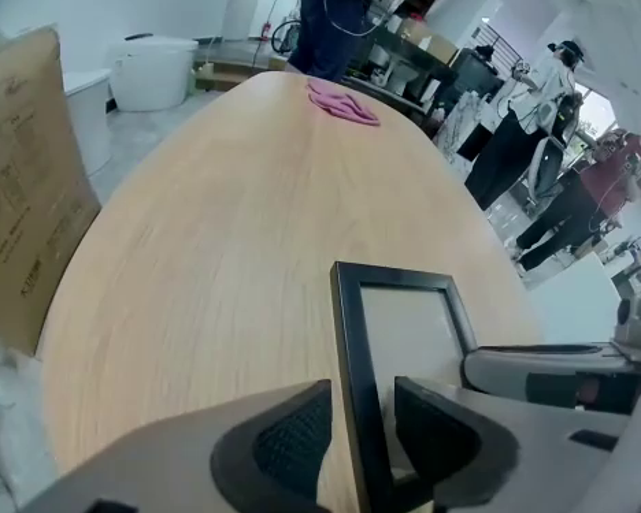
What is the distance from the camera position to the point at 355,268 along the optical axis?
0.484 feet

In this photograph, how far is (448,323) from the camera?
5.29 inches

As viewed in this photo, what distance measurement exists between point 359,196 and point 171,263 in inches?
7.06

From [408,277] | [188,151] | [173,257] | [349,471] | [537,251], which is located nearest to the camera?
[349,471]

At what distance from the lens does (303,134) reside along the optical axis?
27.5cm

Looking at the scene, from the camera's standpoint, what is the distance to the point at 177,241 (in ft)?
0.440

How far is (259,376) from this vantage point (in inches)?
3.89

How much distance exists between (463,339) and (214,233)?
202mm

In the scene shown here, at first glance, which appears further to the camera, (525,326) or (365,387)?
(525,326)

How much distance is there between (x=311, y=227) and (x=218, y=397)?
0.437 ft

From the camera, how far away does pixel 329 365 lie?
0.361 ft

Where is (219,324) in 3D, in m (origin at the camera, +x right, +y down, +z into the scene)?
(-0.058, 0.037, 0.110)

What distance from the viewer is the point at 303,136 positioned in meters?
0.272

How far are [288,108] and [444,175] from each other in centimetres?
31.6

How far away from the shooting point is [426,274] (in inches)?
6.33

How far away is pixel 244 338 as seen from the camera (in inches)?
4.30

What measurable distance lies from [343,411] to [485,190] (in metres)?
1.780

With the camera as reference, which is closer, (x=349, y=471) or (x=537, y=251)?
(x=349, y=471)

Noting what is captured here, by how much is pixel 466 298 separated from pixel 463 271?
0.039 m

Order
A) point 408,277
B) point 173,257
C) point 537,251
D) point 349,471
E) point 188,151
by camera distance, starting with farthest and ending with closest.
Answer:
point 537,251 > point 188,151 > point 408,277 > point 173,257 > point 349,471

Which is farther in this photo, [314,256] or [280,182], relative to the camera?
[280,182]

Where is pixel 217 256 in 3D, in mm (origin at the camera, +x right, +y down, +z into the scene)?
(-69, -1, 135)

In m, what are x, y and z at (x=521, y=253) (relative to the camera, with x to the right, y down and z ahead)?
(1.504, -0.066, 1.133)
